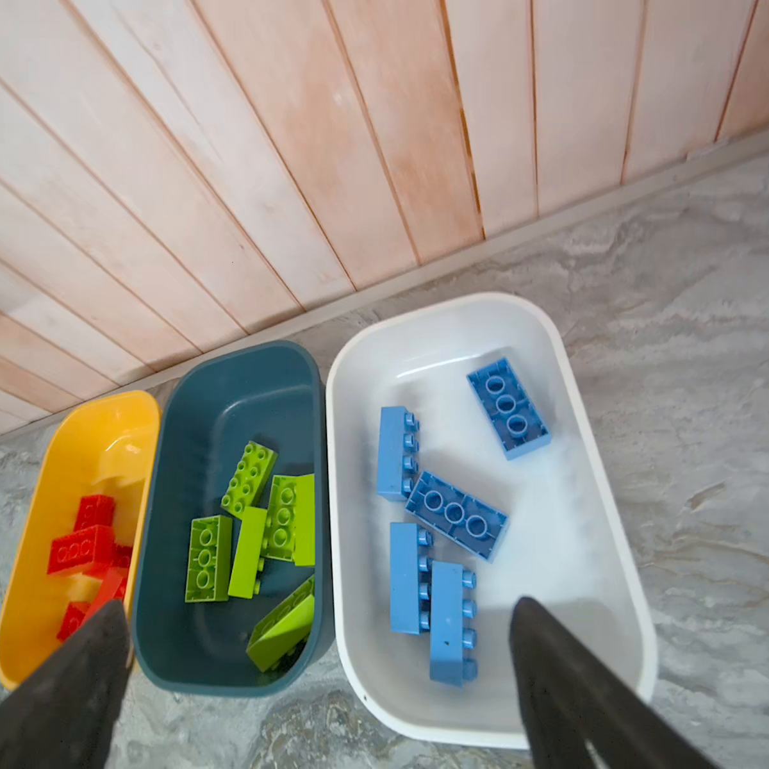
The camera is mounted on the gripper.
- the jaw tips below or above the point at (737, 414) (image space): below
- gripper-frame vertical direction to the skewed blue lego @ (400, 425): down
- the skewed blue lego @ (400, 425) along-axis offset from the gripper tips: 22.1 cm
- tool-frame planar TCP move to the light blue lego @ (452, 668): right: 7.7 cm / down: 17.4 cm
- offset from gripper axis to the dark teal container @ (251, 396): left: 7.7 cm / down: 12.6 cm
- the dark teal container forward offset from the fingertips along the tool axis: 32.8 cm
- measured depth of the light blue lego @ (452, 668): 25.9 cm
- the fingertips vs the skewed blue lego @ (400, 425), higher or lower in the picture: lower
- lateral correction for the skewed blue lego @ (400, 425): right: 5.8 cm
